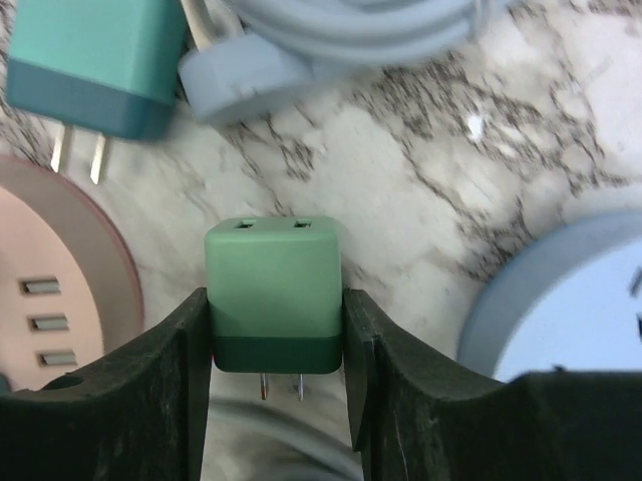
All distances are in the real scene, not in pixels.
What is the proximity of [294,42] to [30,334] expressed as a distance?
0.379 ft

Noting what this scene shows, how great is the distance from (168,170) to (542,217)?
0.421 ft

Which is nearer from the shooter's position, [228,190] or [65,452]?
[65,452]

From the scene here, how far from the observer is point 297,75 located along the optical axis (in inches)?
4.35

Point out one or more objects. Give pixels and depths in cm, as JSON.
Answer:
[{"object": "blue round socket", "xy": [616, 291], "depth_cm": 12.5}, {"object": "green two-prong plug", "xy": [274, 285], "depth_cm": 12.3}, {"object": "pink round socket hub", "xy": [23, 291], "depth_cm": 12.6}, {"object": "teal plug", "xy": [98, 60], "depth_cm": 11.4}]

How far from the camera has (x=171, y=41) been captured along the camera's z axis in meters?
0.121

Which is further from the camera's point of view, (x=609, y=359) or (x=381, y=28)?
(x=609, y=359)

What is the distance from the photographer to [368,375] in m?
0.095

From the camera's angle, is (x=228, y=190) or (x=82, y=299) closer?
(x=82, y=299)

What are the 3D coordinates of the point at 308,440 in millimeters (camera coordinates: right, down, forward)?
(-5, 76, 163)

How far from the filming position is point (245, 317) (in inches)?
4.95

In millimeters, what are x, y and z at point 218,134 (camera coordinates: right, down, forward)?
(-35, -35, 144)

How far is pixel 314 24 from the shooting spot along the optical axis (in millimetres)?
99

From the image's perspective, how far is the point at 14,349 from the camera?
5.11 inches

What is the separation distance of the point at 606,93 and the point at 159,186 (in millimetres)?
149

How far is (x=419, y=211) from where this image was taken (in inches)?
5.89

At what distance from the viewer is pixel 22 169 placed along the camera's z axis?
0.136 m

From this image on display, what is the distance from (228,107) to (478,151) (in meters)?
0.083
